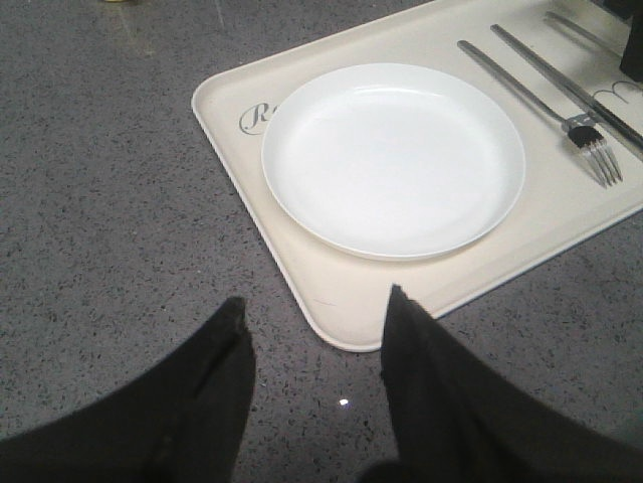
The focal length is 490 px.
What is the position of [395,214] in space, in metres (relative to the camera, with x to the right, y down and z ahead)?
(0.050, -0.003, 0.335)

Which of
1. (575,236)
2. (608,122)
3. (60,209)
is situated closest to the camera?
(575,236)

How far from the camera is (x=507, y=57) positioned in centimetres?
42.9

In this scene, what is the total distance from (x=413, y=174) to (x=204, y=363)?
0.947 ft

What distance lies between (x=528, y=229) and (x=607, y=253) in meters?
0.048

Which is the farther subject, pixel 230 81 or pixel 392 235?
pixel 230 81

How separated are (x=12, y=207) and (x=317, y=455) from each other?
271 millimetres

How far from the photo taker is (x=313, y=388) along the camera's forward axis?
271 millimetres

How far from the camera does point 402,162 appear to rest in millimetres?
362

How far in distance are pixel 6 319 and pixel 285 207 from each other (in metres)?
0.182

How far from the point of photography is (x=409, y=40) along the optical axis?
1.471 feet

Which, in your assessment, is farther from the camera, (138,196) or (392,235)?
(138,196)

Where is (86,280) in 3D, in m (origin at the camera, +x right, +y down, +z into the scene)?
(-0.150, 0.039, 0.315)

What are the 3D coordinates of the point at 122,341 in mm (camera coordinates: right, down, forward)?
(-117, 72, 291)

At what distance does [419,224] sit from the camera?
330 mm

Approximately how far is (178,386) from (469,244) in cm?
25.6

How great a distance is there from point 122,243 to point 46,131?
0.138m

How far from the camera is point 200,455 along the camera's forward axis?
0.079 meters

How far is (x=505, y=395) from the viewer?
0.253ft

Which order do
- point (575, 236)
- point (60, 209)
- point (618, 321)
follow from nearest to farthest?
point (618, 321), point (575, 236), point (60, 209)

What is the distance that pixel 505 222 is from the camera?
33.0 cm

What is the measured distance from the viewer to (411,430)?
0.328ft

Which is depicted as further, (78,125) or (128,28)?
(128,28)
